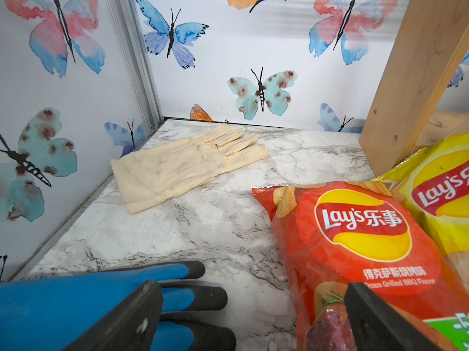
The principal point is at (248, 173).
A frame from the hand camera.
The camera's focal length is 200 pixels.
Query: Could you work out the 3D offset from the gripper's fingertips to the cream glove? Three numbers please, in metres, along the camera axes: x forward, y right, z down.
Result: 0.215, -0.147, -0.060
